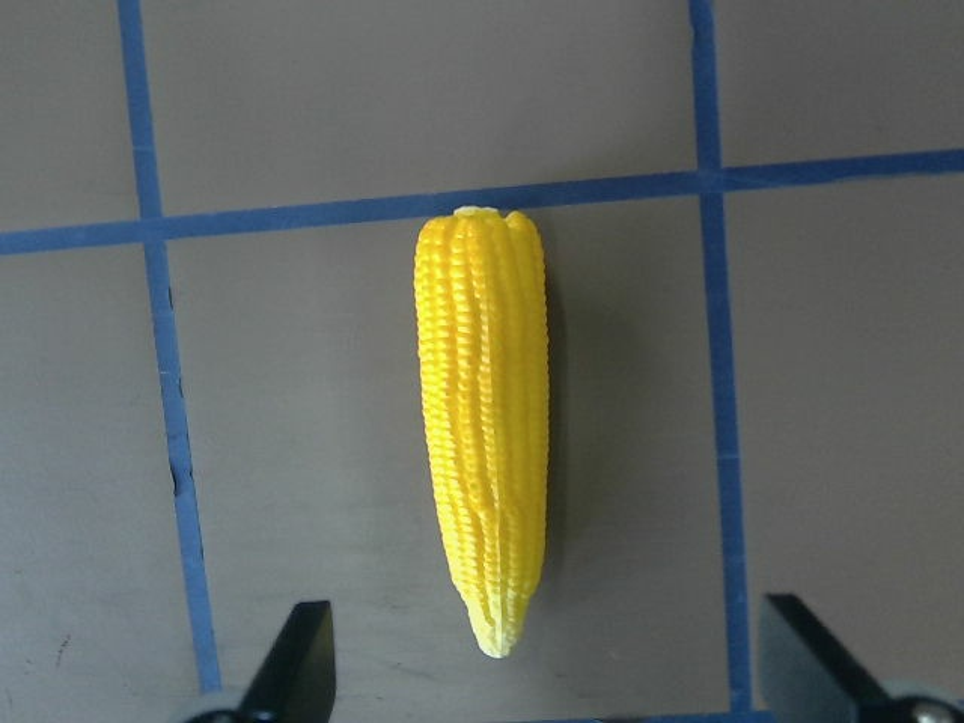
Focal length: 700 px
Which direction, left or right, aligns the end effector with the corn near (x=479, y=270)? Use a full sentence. To center on the corn near (x=479, y=270), the arm must translate left.
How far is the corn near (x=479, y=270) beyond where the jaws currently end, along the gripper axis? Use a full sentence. Measured along the approach axis, the fingertips are short of the corn near (x=479, y=270) by 10.7 cm.
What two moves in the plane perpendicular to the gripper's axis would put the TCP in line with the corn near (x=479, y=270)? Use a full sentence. It's 1.5 cm to the left and 8.2 cm up in the gripper's frame.
